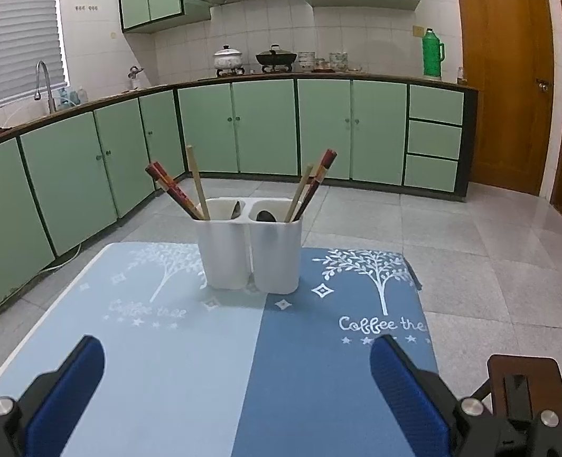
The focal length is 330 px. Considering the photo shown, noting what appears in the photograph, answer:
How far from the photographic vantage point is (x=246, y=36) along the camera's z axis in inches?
94.49

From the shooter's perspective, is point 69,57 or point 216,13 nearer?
point 69,57

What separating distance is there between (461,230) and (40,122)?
2328 mm

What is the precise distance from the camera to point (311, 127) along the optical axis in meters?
2.120

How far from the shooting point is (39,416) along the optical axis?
0.055 meters

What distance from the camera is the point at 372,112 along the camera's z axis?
1.946 metres

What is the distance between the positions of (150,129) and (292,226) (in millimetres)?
1988

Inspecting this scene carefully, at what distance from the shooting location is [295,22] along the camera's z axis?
224.6 cm

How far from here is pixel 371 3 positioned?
187.8 cm

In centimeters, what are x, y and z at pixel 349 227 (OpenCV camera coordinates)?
(37.0, -0.5, 172.5)

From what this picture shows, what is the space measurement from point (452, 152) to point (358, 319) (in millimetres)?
1905

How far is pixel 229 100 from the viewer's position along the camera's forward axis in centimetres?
218.5

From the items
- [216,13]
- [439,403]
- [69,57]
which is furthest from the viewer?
[216,13]

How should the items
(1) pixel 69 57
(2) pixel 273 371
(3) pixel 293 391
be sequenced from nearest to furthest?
(3) pixel 293 391
(2) pixel 273 371
(1) pixel 69 57

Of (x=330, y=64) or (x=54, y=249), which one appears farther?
(x=330, y=64)

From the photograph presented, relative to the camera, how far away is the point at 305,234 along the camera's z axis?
1.682 m

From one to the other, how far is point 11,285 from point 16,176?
0.531 metres

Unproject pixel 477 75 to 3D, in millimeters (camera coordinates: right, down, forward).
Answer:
(1594, -1216, 2006)

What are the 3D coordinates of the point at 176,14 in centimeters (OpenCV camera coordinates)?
(-74.8, -170.0, 202.9)

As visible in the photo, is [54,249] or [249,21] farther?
[249,21]

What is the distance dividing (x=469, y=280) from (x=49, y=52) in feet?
9.455

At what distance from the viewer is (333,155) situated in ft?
1.192

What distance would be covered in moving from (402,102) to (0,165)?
224.5 centimetres
